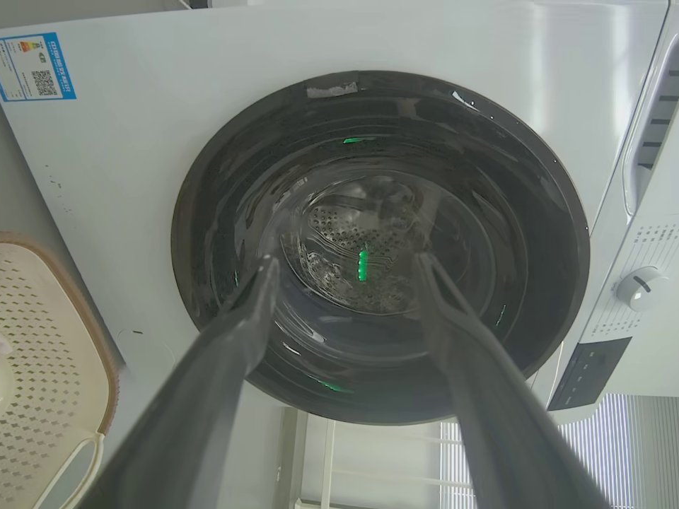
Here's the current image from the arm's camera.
Query: How much distance lies between the basket at (41, 367) and the spot at (94, 336), point to point? Reply in plain English.
Result: I'd say 114 mm.
Query: Please tell me the depth of the basket at (41, 367) as seen from the camera. Reply in plain English.
Result: Roughly 466 mm from the viewpoint.
Query: Is the spot at (102, 274) nearer the camera than the spot at (206, 157), or is it the reverse? Reply in plain English.
Result: Should be the spot at (206, 157).
Query: As seen in the photo, which lies farther from the camera: the spot at (14, 56) or the spot at (665, 133)? Reply in plain English.
Result: It's the spot at (14, 56).
Query: Range to the spot at (37, 347)? Reply in plain English.
Result: Its depth is about 450 mm.
Query: What distance separates the spot at (595, 345) from the camera? Reply in plain English.
Result: I'd estimate 480 mm.
Query: Give me the range from the camera to the spot at (94, 336). Reply in plain English.
Result: The depth is 433 mm.
Query: How far would I have to move to get from the spot at (37, 347) to the spot at (14, 56) in a straight line? Reply in plain English.
Result: I get 360 mm.
